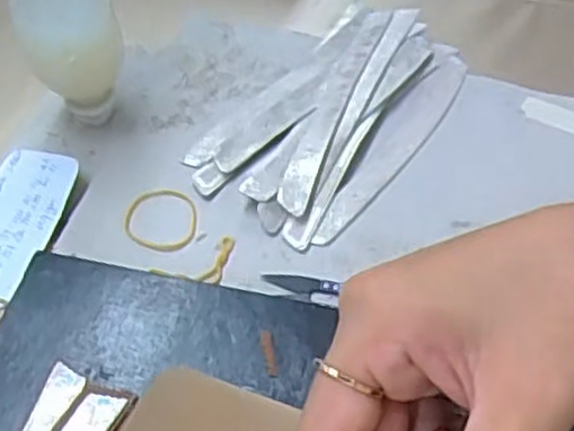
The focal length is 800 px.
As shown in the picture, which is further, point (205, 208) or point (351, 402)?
point (205, 208)

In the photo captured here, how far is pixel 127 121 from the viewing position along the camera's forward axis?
0.511m

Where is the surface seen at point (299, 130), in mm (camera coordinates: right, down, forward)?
(8, -53, 493)

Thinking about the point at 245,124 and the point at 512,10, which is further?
the point at 512,10

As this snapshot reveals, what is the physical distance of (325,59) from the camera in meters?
0.544

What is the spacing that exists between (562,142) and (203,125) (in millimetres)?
230

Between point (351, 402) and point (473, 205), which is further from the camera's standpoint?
point (473, 205)

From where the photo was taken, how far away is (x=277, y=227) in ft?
1.517

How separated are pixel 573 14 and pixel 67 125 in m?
0.376

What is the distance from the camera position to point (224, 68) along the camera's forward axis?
1.795ft

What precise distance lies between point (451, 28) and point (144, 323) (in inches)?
12.91

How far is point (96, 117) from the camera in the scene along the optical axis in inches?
19.99

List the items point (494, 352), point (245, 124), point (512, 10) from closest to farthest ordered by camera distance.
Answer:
point (494, 352) → point (245, 124) → point (512, 10)

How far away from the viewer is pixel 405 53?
21.53 inches

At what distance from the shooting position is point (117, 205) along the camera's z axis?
472 mm

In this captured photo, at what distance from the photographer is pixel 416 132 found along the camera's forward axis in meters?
0.515

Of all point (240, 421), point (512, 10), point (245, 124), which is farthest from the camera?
point (512, 10)

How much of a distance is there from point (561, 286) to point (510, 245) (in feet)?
0.057

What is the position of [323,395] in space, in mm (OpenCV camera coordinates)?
(9, 47, 209)

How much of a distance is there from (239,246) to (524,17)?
0.967 ft

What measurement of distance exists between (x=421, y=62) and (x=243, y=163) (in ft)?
0.502

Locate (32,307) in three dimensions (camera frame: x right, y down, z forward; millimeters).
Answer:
(-130, 47, 400)

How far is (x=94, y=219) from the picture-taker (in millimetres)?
462
